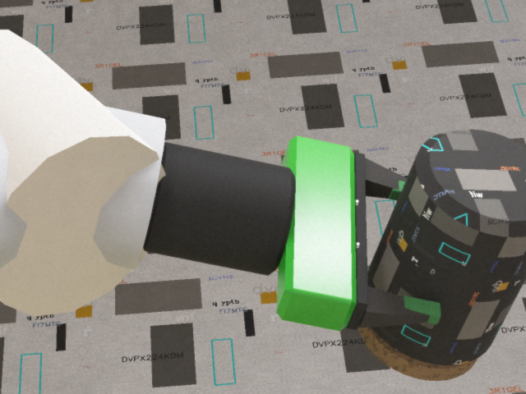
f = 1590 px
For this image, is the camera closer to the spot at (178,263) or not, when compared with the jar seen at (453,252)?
no
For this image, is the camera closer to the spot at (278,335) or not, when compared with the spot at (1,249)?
no
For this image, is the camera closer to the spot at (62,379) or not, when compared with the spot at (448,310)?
no
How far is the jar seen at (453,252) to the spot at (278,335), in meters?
1.363
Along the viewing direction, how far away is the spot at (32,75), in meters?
0.830
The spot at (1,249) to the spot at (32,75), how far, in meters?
0.104
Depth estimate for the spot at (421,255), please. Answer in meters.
0.844
